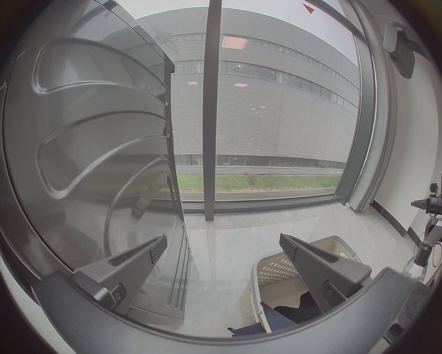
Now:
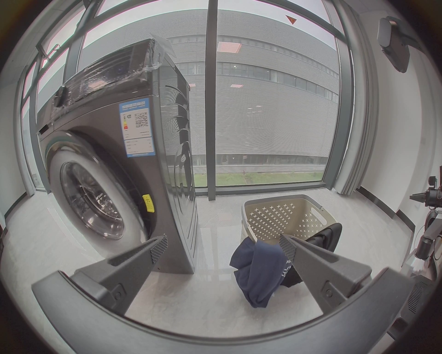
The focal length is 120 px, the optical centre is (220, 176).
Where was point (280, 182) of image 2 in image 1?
[291, 197]
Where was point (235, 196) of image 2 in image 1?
[238, 214]
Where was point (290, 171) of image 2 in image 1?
[303, 184]
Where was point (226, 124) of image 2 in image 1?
[227, 123]
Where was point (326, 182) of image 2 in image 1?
[340, 196]
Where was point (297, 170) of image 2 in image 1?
[311, 183]
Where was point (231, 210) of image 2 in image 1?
[232, 235]
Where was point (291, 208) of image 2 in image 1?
hidden
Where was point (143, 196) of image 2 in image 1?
out of view
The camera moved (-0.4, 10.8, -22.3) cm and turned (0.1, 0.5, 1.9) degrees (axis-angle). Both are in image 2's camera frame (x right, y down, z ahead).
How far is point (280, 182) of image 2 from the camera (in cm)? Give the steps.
In image 1: (291, 197)
Lens distortion: too large to triangulate
Estimated depth ≈ 126.0 cm
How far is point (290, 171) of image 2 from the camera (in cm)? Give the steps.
In image 1: (303, 184)
Lens distortion: too large to triangulate
Estimated depth ≈ 120.6 cm
